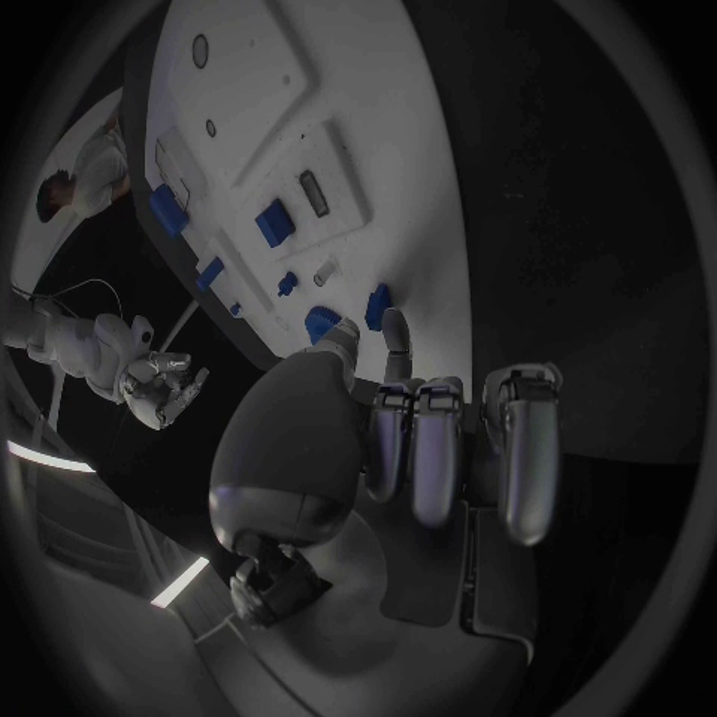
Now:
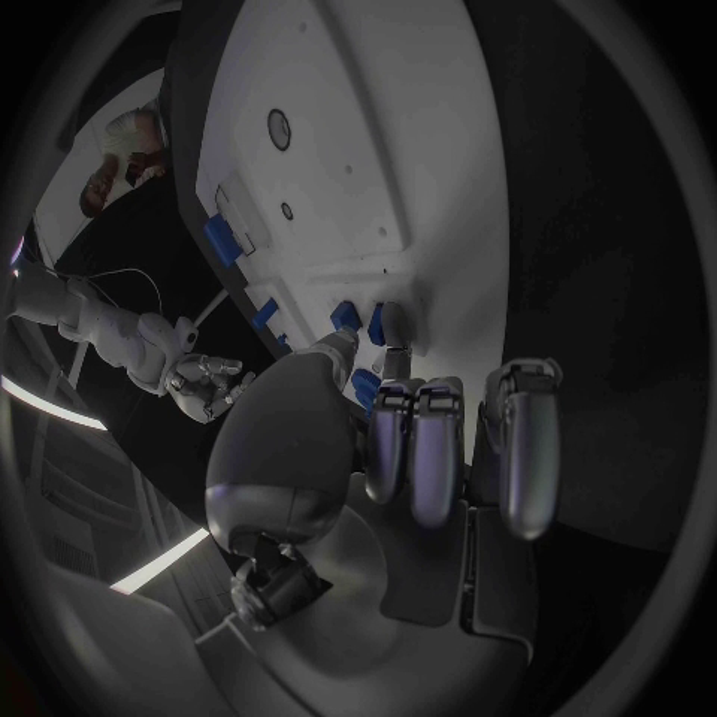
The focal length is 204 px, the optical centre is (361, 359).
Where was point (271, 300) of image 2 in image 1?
[215, 260]
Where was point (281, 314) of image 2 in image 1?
[228, 275]
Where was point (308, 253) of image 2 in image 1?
[232, 165]
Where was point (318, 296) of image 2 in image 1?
[250, 218]
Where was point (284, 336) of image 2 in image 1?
[237, 306]
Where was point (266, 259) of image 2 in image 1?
[206, 210]
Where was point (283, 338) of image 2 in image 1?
[236, 308]
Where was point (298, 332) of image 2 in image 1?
[245, 289]
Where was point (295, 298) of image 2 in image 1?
[237, 247]
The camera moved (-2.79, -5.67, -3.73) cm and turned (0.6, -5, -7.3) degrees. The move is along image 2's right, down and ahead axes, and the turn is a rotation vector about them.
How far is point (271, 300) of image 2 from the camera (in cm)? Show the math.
Match in image 1: (215, 260)
Lens distortion: too large to triangulate
Estimated depth ≈ 25.9 cm
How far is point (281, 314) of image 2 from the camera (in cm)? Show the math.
Match in image 1: (228, 275)
Lens distortion: too large to triangulate
Estimated depth ≈ 27.8 cm
